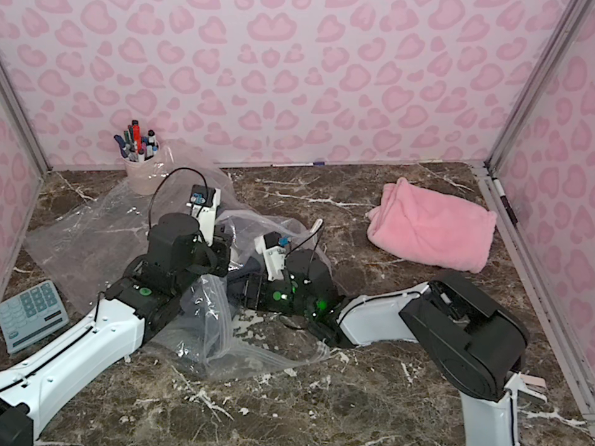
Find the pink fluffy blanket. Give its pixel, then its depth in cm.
(420, 225), 106.2 cm
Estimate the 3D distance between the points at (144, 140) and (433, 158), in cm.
76.6
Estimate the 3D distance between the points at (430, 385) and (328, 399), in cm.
19.4
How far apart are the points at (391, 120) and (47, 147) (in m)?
0.882
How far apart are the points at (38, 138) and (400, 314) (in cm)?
100.5
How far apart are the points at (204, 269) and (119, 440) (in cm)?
37.6
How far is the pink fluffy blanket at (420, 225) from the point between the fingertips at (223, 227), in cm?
48.8
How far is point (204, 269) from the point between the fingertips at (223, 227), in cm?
16.7
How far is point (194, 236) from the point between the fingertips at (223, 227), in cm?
20.4
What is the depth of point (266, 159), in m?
1.264
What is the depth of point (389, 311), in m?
0.612
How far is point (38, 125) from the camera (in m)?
1.169
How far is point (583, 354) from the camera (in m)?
0.957
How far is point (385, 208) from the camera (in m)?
1.088
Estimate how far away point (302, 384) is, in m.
0.879
